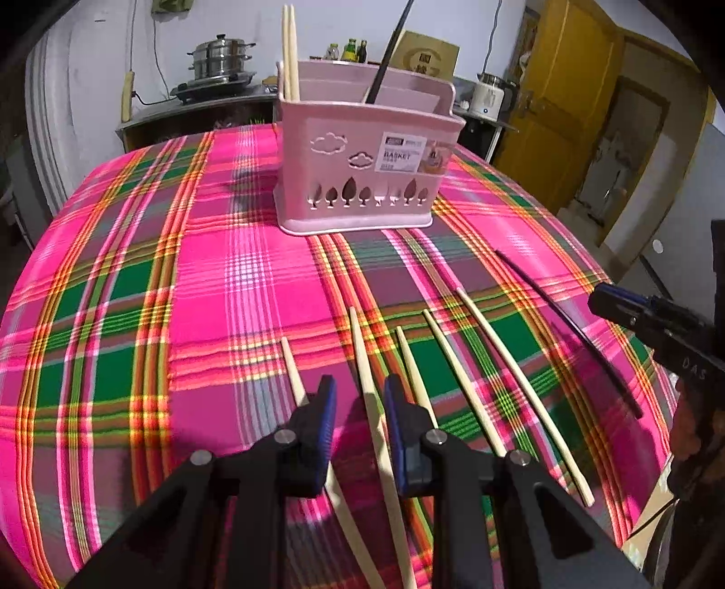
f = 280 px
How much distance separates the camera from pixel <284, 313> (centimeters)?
16.9 centimeters.
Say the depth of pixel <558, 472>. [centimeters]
12.2 centimeters.
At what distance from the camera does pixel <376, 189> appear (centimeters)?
21.2 centimeters.
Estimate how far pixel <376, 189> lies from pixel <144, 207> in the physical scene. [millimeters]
250 millimeters.
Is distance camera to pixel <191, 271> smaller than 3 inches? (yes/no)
No.
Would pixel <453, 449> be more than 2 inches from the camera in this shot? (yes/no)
Yes.
